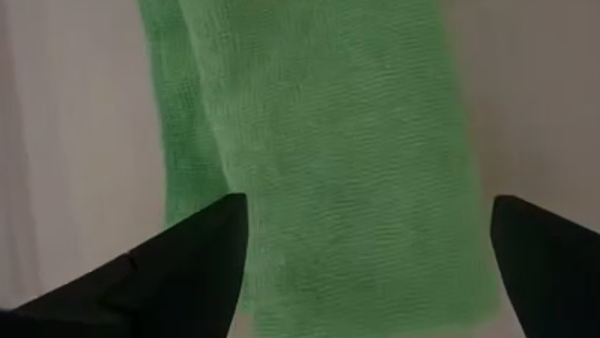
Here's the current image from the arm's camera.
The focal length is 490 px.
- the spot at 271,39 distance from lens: 154 millimeters
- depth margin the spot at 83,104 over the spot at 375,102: 54 millimeters
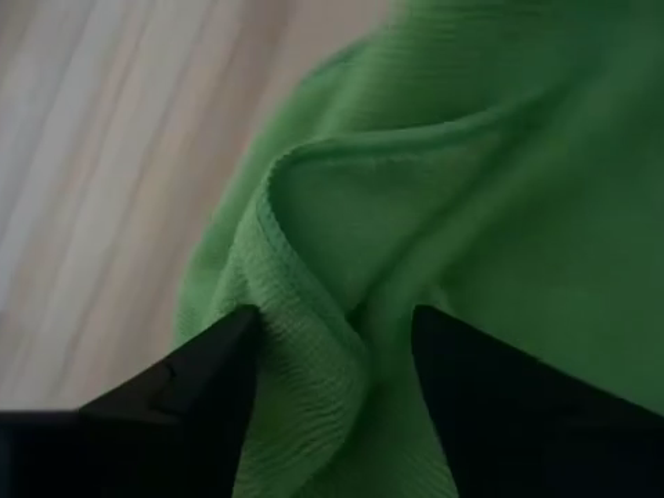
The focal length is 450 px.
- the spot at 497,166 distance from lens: 131 millimeters
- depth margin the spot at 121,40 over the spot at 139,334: 50 millimeters
